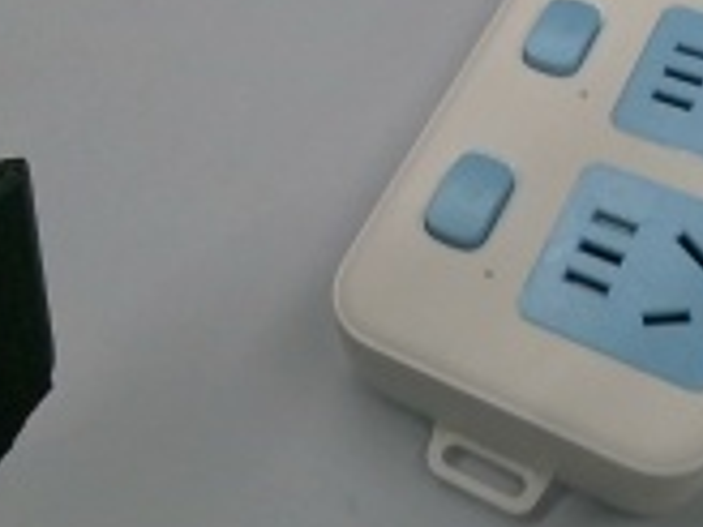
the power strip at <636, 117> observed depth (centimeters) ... 17.2
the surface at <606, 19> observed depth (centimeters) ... 18.5
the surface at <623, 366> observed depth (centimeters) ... 15.1
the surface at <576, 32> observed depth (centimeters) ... 18.2
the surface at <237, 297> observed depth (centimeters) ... 20.1
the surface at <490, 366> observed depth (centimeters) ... 15.5
